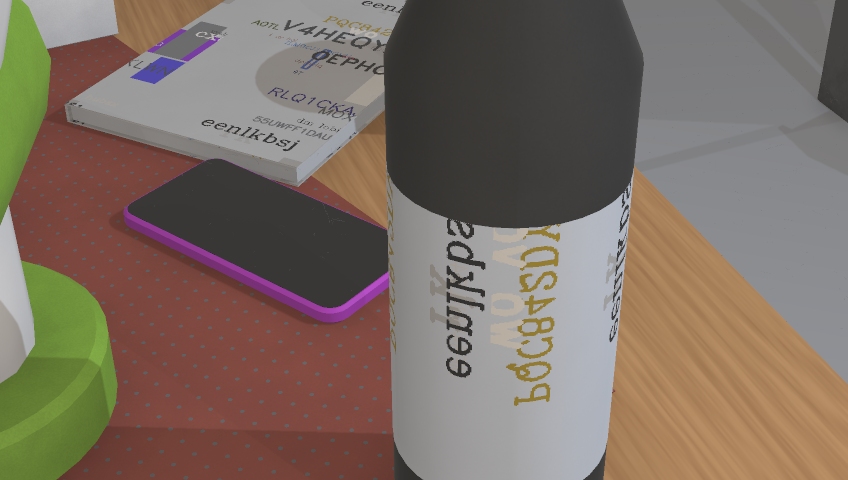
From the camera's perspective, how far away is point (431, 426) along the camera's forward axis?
1.412 ft

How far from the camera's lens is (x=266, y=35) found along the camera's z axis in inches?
31.47

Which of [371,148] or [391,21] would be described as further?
[391,21]

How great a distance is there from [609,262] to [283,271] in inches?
9.28

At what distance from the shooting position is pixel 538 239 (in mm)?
379

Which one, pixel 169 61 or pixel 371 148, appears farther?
pixel 169 61

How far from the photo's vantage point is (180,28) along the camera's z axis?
32.95 inches

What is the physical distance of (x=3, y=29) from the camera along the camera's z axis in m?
0.436

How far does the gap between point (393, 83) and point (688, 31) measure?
8.738 feet

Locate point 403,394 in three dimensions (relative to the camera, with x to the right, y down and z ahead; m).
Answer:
(-0.007, 0.051, 0.438)

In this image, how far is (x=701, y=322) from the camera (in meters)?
0.584

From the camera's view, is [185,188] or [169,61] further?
[169,61]

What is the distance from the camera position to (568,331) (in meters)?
0.403

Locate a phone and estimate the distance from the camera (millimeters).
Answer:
(268, 238), 625 millimeters

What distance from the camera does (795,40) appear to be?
2.897 meters

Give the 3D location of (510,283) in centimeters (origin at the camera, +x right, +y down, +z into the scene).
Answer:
(2.5, 1.3, 38.7)

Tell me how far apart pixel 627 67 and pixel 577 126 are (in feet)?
0.078

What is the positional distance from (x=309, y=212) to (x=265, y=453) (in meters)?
0.160
